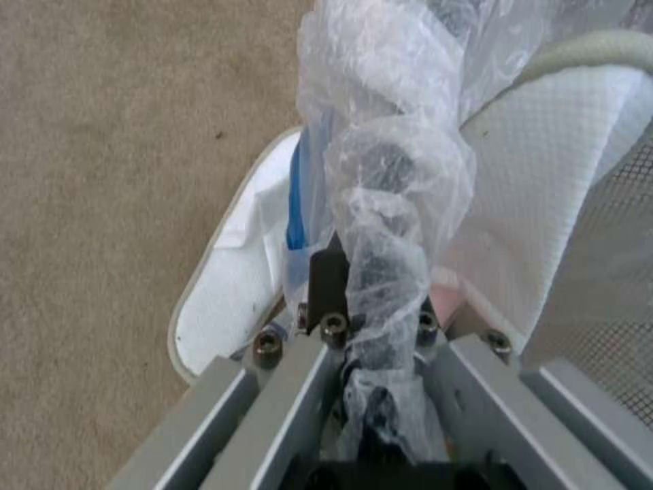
From the viewpoint of this photo, the point at <496, 58> is 5.6 in away.
The point at <514, 53> is at a depth of 5.6 in.
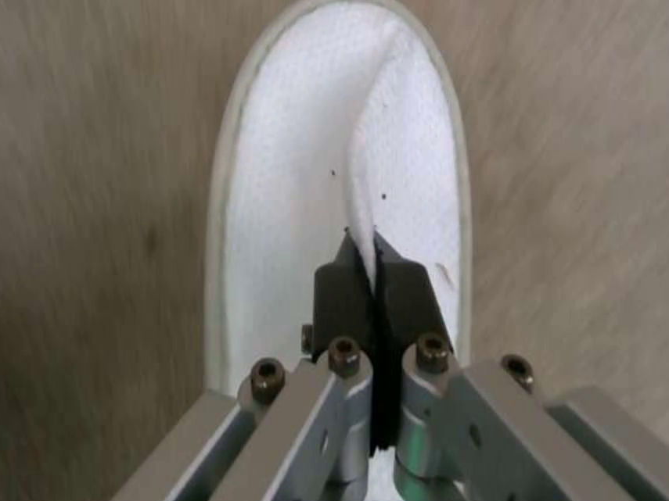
From the viewpoint of this photo, the point at <444, 147> is 7.5 in away.
The point at <297, 124> is at a depth of 7.3 in.
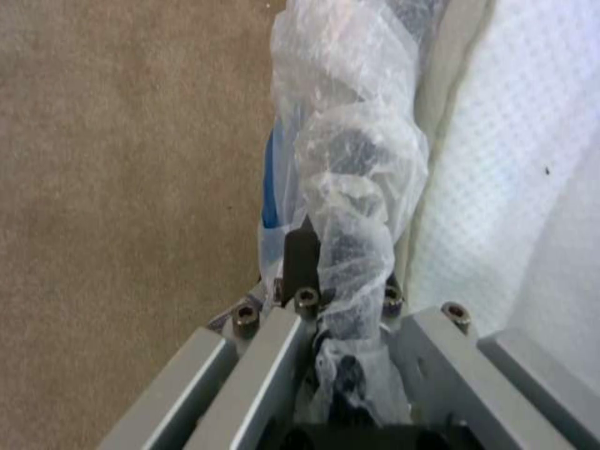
From the viewpoint of this photo, the point at <238, 159> is 19.1 in away.
The point at <157, 132> is at a depth of 17.9 in.
